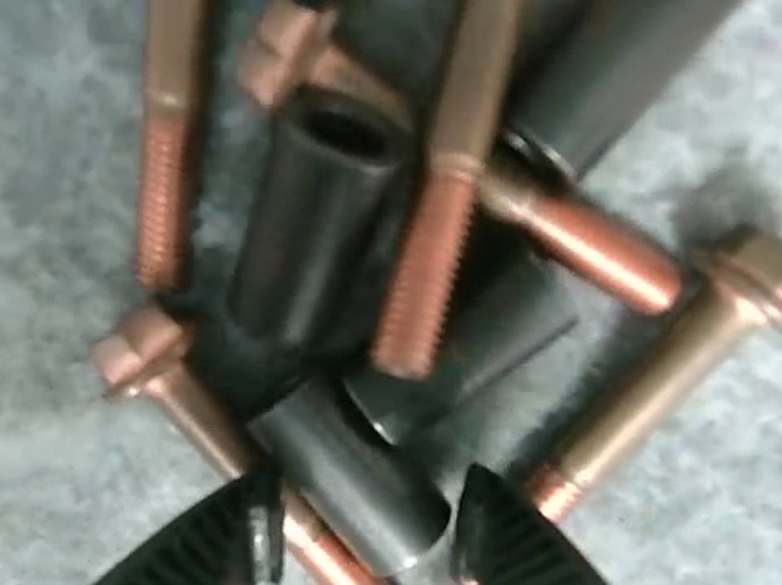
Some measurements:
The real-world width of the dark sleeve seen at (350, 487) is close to 0.6 in.
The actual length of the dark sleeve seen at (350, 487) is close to 1.3 in.
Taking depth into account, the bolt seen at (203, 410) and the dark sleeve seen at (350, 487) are 1.0 in apart.
